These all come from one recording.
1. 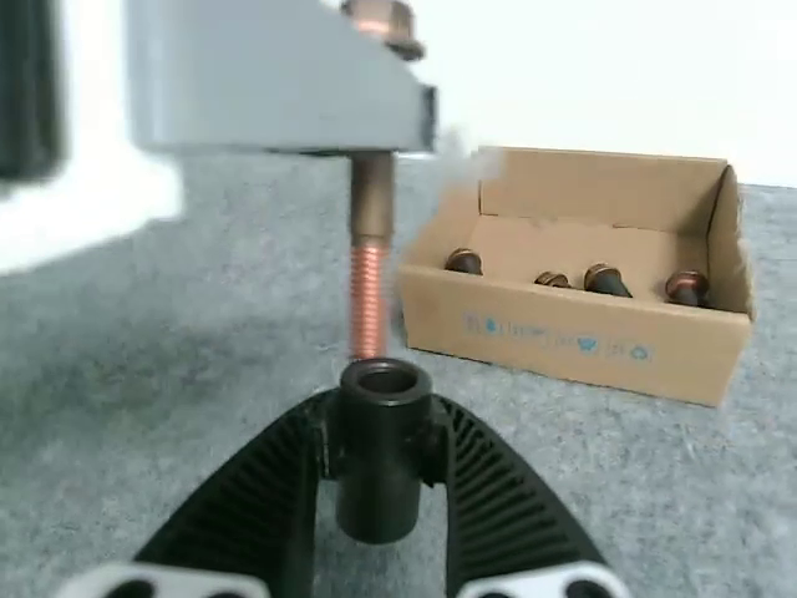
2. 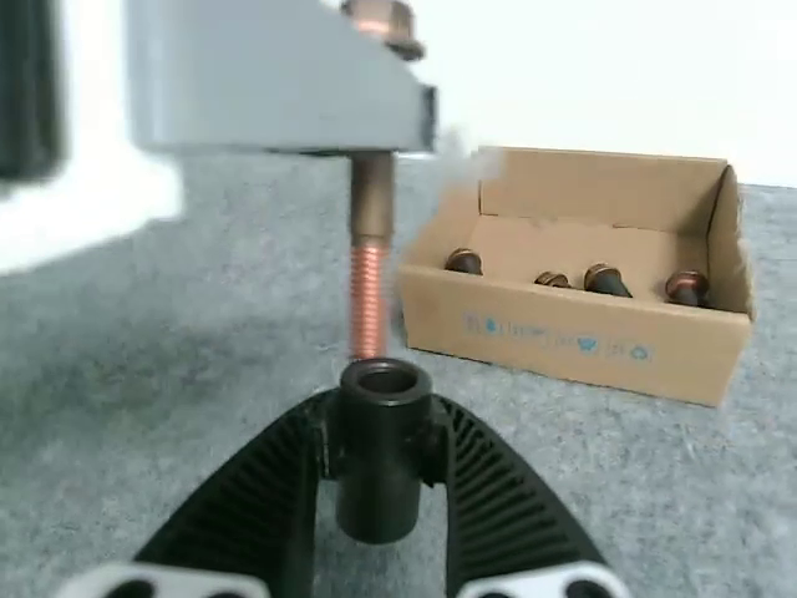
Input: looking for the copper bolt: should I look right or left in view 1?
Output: right
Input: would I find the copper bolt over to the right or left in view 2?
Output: right
